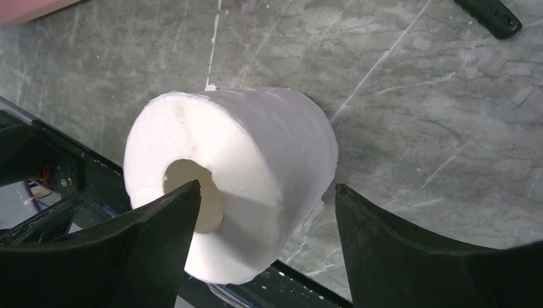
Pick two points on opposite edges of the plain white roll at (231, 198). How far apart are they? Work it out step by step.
True size ≈ 9.9 cm
Edge pixels: (229, 90), (234, 283)
Size in the image = √((234 - 229)² + (283 - 90)²) = 193 px
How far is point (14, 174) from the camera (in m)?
0.359
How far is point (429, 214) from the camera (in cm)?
19.1
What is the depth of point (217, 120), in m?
0.124
